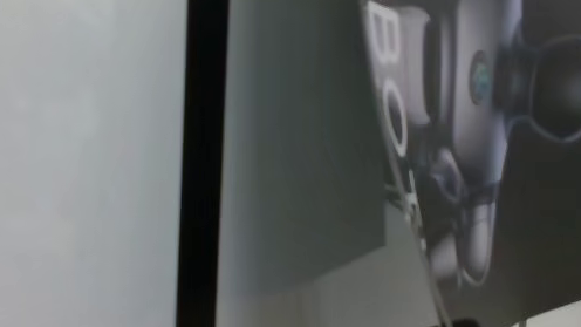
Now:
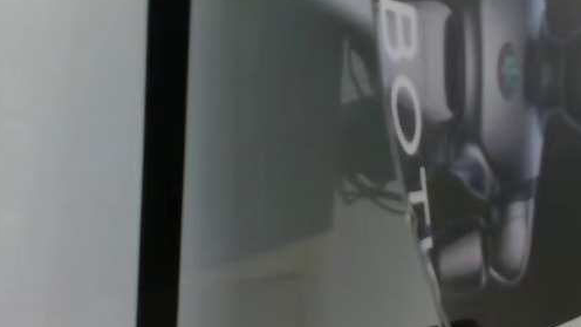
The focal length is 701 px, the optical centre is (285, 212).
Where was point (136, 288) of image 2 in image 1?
[172, 320]
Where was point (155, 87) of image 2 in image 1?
[192, 110]
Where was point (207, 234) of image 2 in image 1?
[243, 262]
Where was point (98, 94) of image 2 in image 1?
[137, 119]
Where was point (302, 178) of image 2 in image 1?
[335, 200]
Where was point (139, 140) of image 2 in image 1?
[177, 165]
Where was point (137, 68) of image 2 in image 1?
[175, 91]
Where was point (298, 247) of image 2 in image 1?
[330, 272]
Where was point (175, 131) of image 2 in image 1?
[211, 156]
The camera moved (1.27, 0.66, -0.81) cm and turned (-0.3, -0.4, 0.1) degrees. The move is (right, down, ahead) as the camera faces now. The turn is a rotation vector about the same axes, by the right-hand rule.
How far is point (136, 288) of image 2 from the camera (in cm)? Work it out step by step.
Match in image 1: (172, 320)
Lens distortion: small
Without the rotation = (172, 320) rotated by (0.3, 0.4, -0.1) degrees = (177, 316)
Parallax in x = 177 - 136 = 41 px
Pixels from centre = 177 - 285 = -108 px
Depth = (focal length · move right - pixels from centre · move ahead) / parallax = (701 · 1.27 - (-108) · (-0.81)) / 41 = (890.27 - 87.48) / 41 = 802.79 / 41 = 19.6 cm
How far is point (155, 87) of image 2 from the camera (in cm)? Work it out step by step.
Match in image 1: (192, 110)
Lens distortion: small
Without the rotation = (192, 110) rotated by (0.3, 0.4, -0.1) degrees = (197, 107)
Parallax in x = 197 - 155 = 42 px
Pixels from centre = 197 - 285 = -88 px
Depth = (focal length · move right - pixels from centre · move ahead) / parallax = (701 · 1.27 - (-88) · (-0.81)) / 42 = (890.27 - 71.28) / 42 = 818.99 / 42 = 19.5 cm
